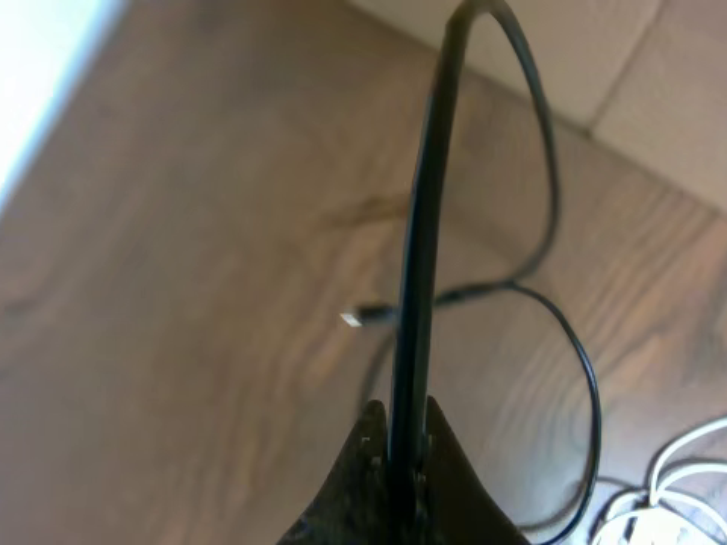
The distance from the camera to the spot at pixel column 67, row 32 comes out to 44 centimetres.
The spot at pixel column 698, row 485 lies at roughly 31 centimetres from the camera.
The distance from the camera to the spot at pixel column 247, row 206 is 41 centimetres.
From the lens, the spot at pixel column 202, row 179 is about 42 centimetres away.
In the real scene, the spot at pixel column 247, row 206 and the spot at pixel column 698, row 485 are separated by 38 centimetres, point to point.
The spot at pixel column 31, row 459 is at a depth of 45 centimetres.
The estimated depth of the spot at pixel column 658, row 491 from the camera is 32 centimetres.
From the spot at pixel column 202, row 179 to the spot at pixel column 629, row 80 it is 32 centimetres.
